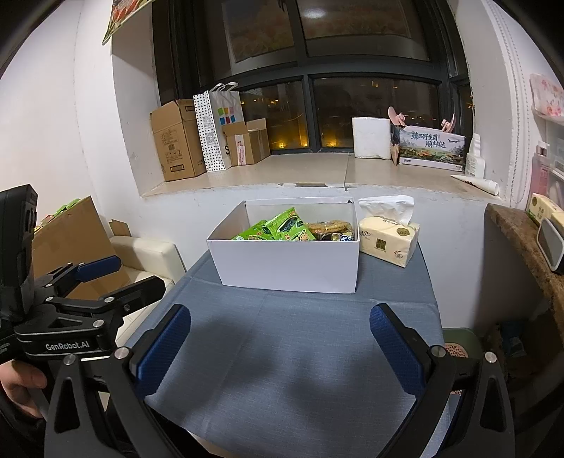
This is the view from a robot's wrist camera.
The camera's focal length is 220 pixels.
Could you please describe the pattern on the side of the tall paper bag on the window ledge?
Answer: Small dark dots on white
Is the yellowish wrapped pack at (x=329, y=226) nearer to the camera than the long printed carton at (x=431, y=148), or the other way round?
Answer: yellowish wrapped pack
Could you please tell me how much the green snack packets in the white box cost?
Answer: I'm sorry, but I can't tell their price from the photo.
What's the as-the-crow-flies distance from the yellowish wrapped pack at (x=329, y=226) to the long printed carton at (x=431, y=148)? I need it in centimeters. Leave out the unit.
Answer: 63.8
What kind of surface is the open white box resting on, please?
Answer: It is resting on a smooth, bluish-grey tabletop.
